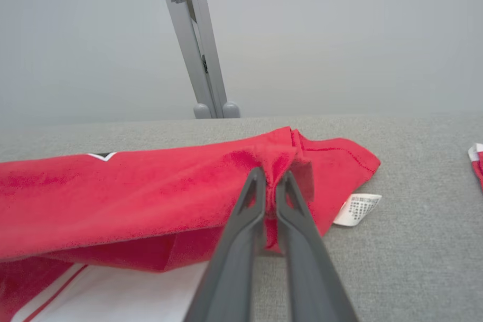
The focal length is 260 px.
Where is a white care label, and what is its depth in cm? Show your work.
Pixel: (359, 209)
Endpoints: (342, 226), (369, 193)
Apparent size = √((369 − 342)² + (226 − 193)²) = 43 px
Actual size ≈ 3.3 cm
Depth = focal length × actual size ÷ apparent size = 260 × 3.3 ÷ 43 = 20.0 cm
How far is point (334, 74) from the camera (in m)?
0.58
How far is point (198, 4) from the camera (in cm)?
51.1
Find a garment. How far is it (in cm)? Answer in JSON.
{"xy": [82, 192], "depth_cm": 16.7}
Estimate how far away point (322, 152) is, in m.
0.25
